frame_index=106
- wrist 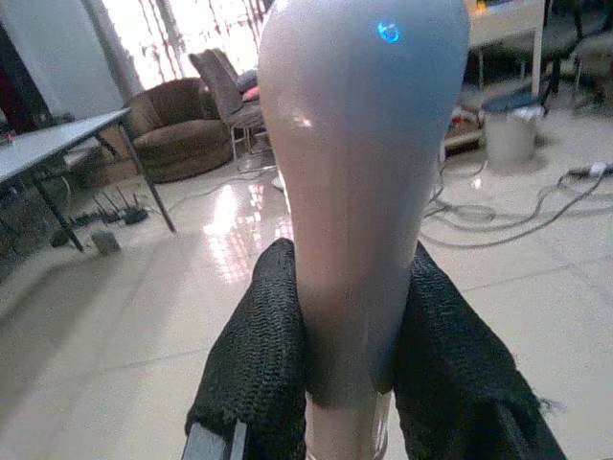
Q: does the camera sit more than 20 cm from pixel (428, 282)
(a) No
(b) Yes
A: a
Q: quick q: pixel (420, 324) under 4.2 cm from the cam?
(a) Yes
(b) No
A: b
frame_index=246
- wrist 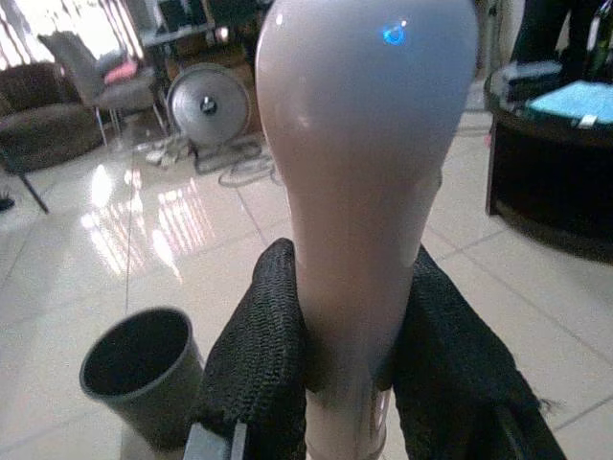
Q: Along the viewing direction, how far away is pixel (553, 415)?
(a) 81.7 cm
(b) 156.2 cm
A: a
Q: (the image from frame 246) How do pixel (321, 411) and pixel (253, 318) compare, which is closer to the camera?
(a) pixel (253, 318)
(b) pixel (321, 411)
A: a
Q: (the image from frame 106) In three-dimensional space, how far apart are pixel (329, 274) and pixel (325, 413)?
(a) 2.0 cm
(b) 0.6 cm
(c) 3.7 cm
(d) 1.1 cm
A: c
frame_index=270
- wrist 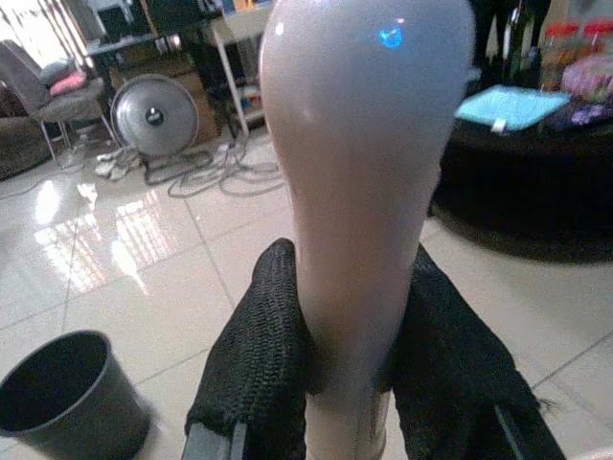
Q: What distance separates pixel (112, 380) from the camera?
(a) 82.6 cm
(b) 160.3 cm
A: a
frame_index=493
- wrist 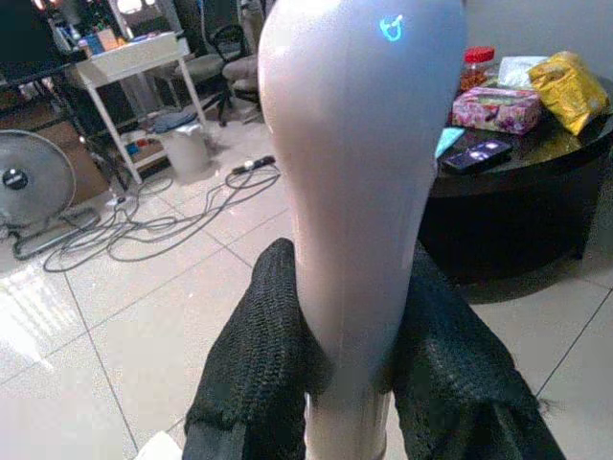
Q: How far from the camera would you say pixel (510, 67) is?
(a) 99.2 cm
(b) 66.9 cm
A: a
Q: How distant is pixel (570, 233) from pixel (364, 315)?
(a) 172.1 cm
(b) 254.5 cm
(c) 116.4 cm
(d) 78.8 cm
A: c
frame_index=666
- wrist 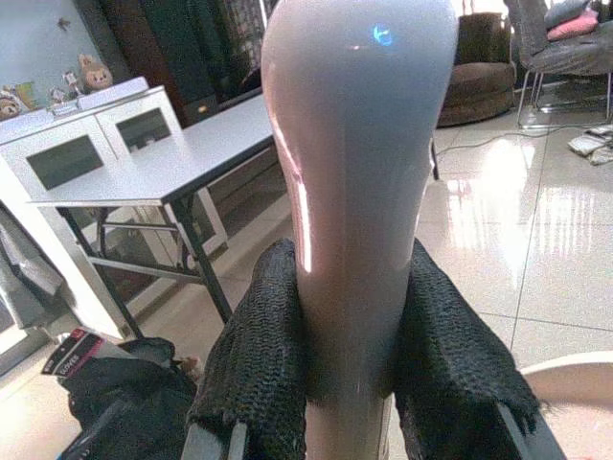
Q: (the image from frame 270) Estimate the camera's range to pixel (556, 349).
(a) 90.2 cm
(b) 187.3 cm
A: a
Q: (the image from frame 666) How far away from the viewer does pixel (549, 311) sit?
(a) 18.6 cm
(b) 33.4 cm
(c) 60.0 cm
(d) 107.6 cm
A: d
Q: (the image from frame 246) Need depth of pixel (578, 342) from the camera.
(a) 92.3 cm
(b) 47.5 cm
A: a
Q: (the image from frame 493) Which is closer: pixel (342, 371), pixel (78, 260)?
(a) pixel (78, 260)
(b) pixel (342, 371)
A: b
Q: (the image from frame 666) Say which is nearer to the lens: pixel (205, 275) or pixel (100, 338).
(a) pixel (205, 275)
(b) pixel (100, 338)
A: a
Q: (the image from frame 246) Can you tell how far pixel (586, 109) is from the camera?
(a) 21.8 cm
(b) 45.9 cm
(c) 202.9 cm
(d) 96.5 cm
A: d
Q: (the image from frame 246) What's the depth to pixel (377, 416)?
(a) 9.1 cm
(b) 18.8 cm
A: a
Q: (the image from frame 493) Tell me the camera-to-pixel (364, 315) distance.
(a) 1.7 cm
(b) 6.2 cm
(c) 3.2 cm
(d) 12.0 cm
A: b
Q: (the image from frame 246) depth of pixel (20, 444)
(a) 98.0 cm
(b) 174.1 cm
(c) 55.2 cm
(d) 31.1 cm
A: a
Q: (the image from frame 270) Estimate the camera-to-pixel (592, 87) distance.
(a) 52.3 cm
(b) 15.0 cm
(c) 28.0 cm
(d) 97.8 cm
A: d
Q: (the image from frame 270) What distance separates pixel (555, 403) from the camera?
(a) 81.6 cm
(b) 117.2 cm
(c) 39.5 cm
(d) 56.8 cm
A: a
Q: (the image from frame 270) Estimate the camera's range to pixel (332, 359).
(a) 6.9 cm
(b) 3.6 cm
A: a
